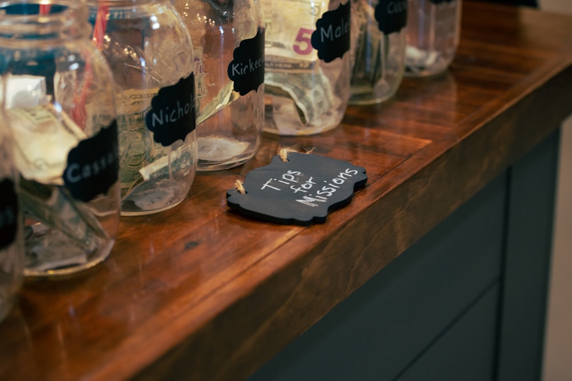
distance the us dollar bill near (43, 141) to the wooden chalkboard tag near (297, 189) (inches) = 10
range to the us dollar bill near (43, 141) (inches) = 32
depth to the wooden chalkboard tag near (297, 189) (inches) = 38
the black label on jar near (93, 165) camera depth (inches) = 32
